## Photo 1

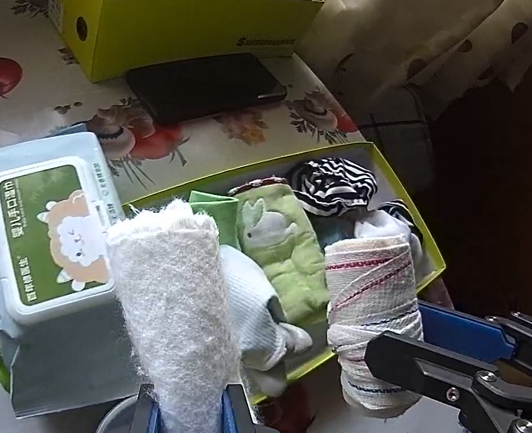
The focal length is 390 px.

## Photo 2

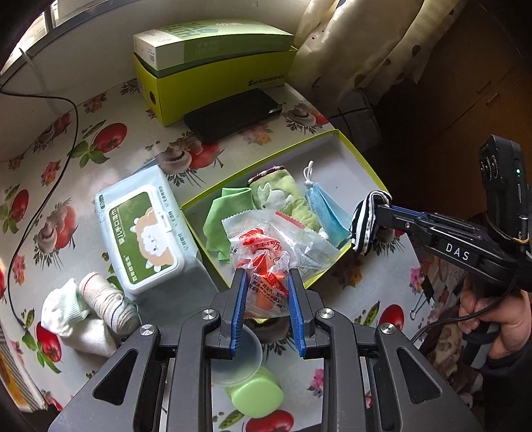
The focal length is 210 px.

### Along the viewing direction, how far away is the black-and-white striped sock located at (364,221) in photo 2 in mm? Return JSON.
{"estimate_mm": 180}

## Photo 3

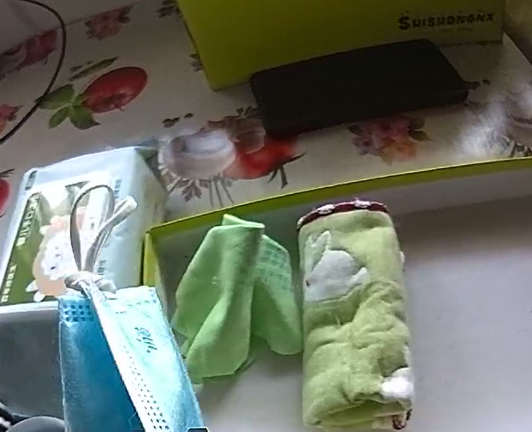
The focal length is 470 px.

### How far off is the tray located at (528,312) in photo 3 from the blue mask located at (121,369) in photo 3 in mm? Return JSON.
{"estimate_mm": 225}

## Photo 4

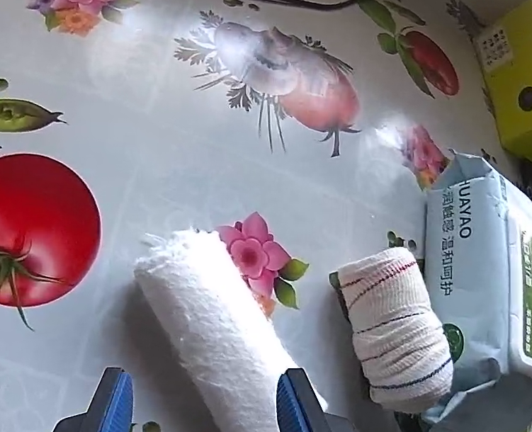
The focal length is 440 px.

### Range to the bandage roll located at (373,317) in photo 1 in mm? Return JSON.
{"estimate_mm": 147}

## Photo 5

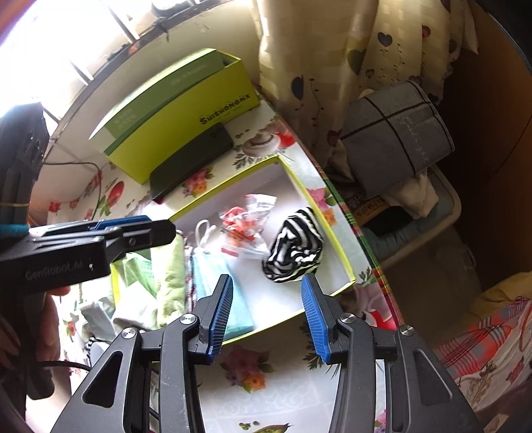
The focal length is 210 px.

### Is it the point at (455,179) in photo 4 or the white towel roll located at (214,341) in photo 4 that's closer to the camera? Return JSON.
{"estimate": "white towel roll located at (214,341) in photo 4"}

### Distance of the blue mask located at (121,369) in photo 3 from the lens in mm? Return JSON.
{"estimate_mm": 113}

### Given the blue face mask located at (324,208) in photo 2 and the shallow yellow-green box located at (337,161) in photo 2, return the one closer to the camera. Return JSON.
{"estimate": "blue face mask"}

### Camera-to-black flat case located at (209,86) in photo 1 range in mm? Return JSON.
{"estimate_mm": 376}

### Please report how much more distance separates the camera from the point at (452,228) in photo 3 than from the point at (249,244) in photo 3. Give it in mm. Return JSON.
{"estimate_mm": 46}

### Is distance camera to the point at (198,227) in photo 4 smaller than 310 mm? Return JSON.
{"estimate": true}

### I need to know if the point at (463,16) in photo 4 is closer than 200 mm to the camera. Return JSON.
{"estimate": false}

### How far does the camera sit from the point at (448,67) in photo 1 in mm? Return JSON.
{"estimate_mm": 796}

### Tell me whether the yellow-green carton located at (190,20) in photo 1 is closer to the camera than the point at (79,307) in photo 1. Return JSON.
{"estimate": false}

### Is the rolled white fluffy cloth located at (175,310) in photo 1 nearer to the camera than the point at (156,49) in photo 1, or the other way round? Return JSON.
{"estimate": "rolled white fluffy cloth located at (175,310) in photo 1"}

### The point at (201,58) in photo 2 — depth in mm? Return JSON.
{"estimate_mm": 200}

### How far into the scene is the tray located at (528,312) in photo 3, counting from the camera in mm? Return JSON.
{"estimate_mm": 236}

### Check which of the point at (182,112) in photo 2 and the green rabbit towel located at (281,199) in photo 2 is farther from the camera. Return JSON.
{"estimate": "point at (182,112) in photo 2"}

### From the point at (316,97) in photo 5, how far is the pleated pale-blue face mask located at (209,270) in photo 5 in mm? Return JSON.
{"estimate_mm": 350}

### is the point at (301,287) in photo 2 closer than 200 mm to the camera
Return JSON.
{"estimate": true}

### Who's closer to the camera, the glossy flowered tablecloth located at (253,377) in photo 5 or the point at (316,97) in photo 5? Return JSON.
{"estimate": "glossy flowered tablecloth located at (253,377) in photo 5"}

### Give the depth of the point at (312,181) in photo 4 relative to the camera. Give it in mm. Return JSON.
{"estimate_mm": 240}

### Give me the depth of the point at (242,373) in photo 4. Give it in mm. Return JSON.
{"estimate_mm": 162}

